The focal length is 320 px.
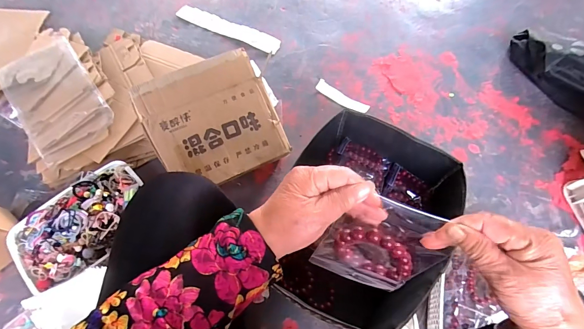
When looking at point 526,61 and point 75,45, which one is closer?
point 75,45

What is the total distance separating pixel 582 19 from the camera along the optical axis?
123.6 centimetres

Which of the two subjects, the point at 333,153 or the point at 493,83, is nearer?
the point at 333,153

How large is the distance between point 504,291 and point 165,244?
0.316 meters

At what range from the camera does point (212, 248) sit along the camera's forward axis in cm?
26.9

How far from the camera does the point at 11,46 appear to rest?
0.989 meters

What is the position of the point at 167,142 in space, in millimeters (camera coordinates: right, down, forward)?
(-272, -46, 675)

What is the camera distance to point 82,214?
0.650 metres

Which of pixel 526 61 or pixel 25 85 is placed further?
pixel 526 61

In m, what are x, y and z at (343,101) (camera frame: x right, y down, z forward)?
(0.154, -0.193, 0.987)

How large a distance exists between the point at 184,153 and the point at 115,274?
0.385 metres

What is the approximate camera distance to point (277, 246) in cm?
27.1

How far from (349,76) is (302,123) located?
240 millimetres

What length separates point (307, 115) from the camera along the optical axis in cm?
95.4

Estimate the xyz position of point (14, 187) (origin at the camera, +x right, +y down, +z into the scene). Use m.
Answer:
(-0.753, 0.063, 0.818)

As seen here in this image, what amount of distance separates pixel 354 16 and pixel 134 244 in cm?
110.9

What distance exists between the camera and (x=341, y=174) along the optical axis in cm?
28.1

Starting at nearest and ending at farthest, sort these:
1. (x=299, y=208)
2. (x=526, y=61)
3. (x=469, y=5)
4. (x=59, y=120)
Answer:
(x=299, y=208) → (x=59, y=120) → (x=526, y=61) → (x=469, y=5)

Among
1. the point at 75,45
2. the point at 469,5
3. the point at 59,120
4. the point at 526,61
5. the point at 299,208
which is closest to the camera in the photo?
the point at 299,208

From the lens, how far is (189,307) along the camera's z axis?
250 millimetres

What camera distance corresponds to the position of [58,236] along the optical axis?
637 millimetres

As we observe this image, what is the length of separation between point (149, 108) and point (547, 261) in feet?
2.231

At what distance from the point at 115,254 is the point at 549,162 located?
3.612ft
